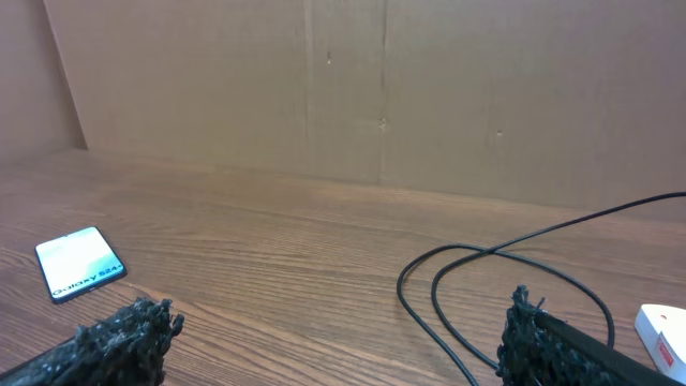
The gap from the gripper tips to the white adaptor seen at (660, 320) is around 36 centimeters.
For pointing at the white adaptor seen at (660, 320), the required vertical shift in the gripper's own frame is down.
